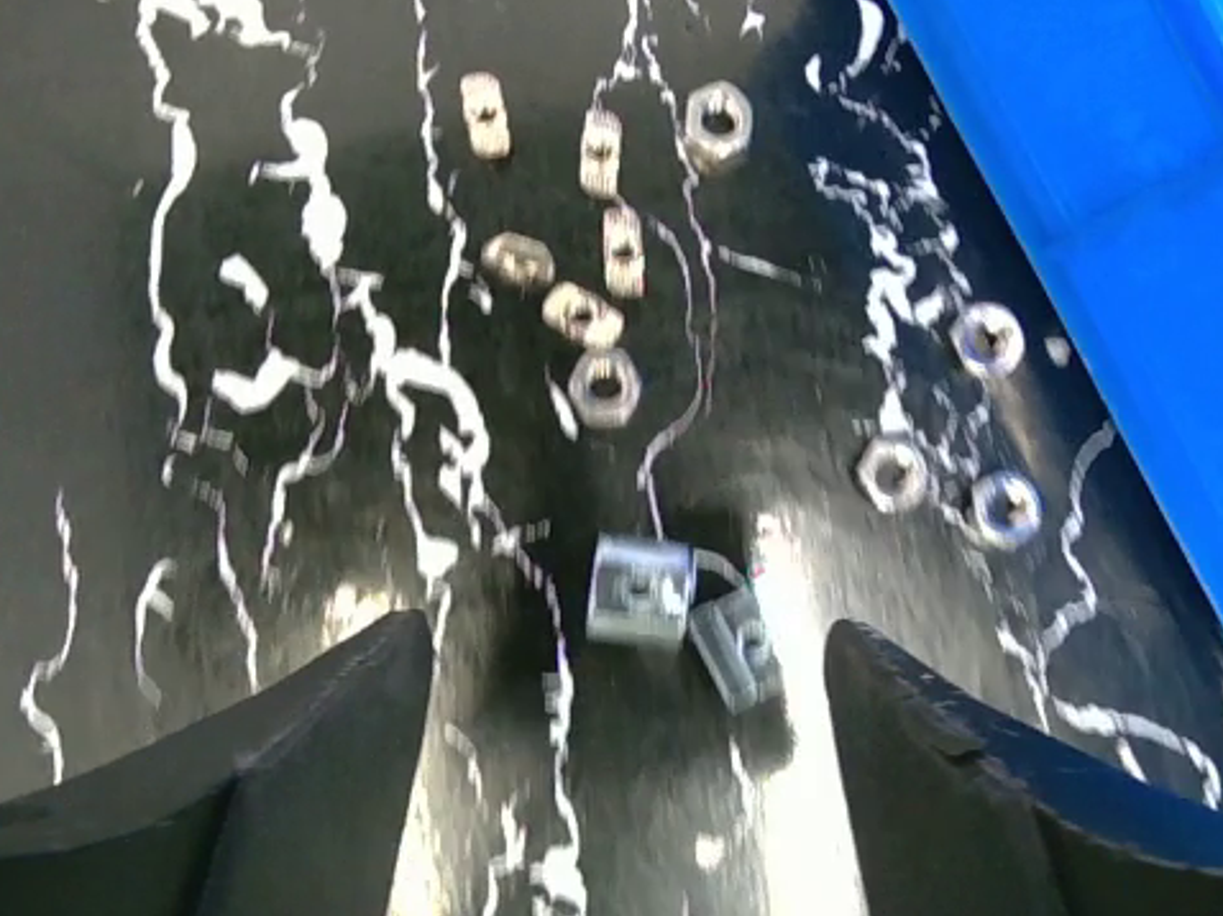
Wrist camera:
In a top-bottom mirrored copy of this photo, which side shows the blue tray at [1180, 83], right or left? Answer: right
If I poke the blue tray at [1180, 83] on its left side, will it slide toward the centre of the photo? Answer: no
